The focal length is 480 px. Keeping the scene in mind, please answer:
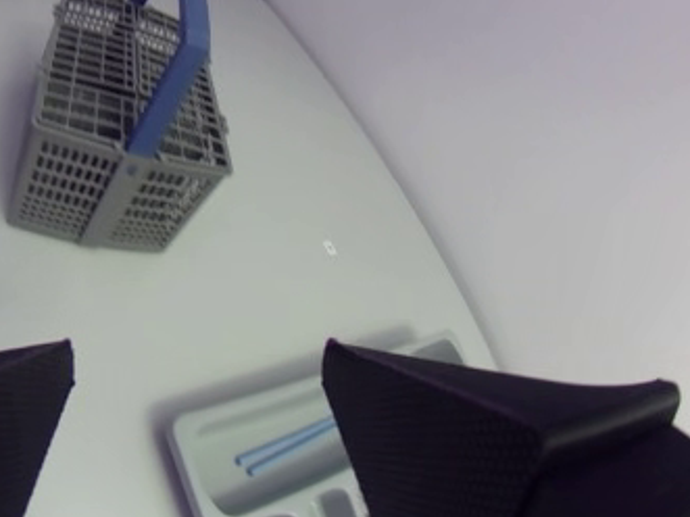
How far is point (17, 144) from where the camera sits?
345 millimetres

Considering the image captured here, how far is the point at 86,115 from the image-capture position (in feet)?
0.895

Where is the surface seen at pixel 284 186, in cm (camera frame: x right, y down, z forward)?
(-7.4, -8.9, 58.3)

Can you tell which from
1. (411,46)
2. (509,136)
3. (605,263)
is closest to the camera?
(605,263)

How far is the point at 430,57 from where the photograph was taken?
2.497 feet

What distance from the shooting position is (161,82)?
0.246 meters

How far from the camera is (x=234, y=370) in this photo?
1.272 feet

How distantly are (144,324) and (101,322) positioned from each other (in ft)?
0.122

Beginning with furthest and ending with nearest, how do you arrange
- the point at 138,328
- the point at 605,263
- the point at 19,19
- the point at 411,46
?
the point at 411,46
the point at 605,263
the point at 19,19
the point at 138,328

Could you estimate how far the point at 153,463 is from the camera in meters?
0.295

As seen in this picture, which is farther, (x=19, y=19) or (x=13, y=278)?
(x=19, y=19)

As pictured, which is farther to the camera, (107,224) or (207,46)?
(107,224)

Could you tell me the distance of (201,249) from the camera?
43.4 cm

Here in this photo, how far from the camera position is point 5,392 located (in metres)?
0.062

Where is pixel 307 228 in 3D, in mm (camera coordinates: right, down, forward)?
(-45, -36, 568)

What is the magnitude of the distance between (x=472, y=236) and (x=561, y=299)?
0.180 meters

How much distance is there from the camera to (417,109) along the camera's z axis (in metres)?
0.792

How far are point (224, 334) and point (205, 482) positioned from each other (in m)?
0.134

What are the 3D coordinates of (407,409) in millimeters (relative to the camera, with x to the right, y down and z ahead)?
(12, 26, 79)

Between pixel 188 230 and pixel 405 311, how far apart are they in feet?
1.002

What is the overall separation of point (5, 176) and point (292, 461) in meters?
0.349

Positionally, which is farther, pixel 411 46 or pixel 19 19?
pixel 411 46

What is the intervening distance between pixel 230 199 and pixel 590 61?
55.8 cm
